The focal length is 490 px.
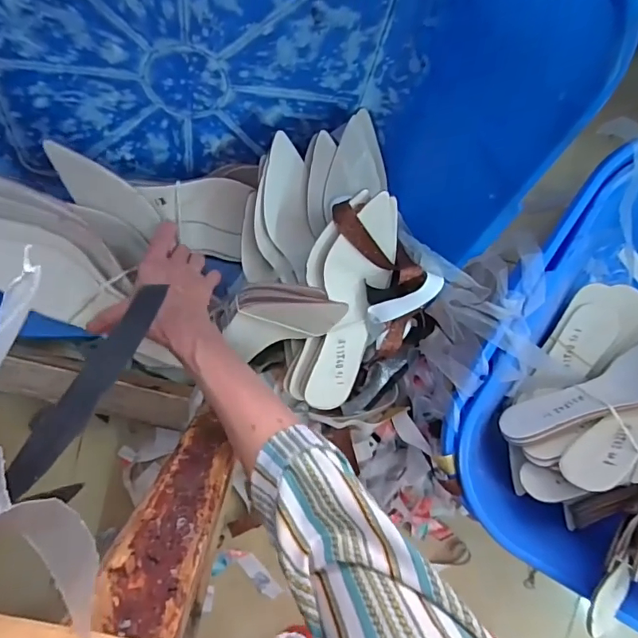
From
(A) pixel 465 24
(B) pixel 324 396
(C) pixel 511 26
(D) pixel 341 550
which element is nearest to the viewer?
(D) pixel 341 550

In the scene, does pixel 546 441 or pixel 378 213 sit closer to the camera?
pixel 378 213

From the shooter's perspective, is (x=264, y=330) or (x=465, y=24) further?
(x=264, y=330)

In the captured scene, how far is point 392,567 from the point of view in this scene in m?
0.273

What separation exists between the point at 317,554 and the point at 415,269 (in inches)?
12.16

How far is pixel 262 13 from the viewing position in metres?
0.421

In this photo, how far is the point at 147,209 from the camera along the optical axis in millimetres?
536

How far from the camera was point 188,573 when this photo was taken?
0.792 feet

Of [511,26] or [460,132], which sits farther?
[460,132]

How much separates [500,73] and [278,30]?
199mm

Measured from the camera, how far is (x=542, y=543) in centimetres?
57.5

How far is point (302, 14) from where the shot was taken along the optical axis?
16.82 inches

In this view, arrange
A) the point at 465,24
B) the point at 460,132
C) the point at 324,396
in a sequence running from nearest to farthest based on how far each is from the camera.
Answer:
the point at 465,24
the point at 460,132
the point at 324,396

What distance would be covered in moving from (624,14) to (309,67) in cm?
27.5

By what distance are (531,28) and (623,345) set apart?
1.385 feet

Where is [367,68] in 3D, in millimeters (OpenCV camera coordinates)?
(48, -248, 483)

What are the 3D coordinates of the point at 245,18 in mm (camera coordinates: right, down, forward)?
(-64, -260, 423)

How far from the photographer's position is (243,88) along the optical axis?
0.490 metres

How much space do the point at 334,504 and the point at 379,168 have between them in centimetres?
38.4

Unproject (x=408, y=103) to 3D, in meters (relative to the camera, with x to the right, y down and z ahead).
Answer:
(0.092, -0.222, 0.502)

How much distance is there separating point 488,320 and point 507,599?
0.511 meters

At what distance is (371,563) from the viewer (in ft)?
0.906

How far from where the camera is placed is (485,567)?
0.792 metres
